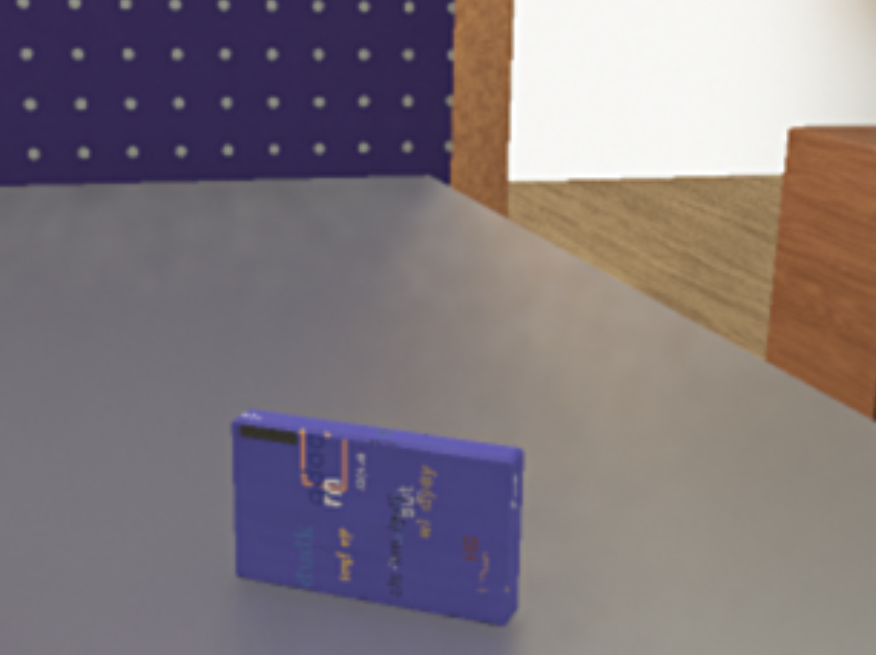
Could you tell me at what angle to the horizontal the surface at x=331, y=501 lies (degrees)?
90 deg
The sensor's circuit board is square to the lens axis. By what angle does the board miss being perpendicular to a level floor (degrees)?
15 deg
